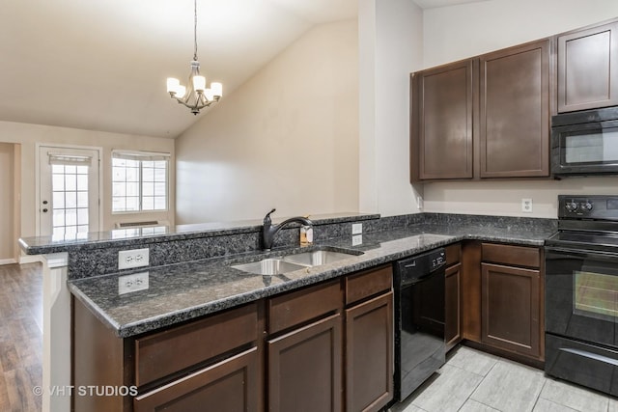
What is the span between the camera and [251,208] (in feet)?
17.1

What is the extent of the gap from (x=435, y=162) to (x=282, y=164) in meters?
2.19

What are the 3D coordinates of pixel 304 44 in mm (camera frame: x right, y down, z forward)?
(-55, -2029, 4410)

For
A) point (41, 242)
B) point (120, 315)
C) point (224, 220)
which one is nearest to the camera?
point (120, 315)

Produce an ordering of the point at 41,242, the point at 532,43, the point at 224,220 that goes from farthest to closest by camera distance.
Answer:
the point at 224,220
the point at 532,43
the point at 41,242

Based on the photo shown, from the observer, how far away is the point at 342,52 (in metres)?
3.95

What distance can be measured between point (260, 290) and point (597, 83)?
253 cm

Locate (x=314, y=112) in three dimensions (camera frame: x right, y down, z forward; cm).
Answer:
(6, -113, 424)

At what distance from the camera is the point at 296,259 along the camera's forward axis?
6.81ft

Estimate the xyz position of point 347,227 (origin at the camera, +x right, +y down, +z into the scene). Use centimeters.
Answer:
(28, 15, 256)

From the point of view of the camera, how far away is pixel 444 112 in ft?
9.81

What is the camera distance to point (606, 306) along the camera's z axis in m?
2.02

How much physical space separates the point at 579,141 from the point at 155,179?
7.02 meters

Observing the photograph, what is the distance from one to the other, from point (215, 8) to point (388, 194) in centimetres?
283

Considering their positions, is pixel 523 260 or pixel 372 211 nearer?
pixel 523 260

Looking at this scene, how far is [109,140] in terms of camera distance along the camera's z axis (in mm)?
6609

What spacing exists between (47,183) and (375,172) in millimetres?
5854

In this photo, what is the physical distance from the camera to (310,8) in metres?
3.82

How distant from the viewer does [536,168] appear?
2541 millimetres

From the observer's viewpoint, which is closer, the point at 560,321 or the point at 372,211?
the point at 560,321

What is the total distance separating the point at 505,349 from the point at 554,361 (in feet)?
0.95

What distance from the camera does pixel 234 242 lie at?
1854mm

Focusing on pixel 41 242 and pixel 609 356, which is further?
pixel 609 356
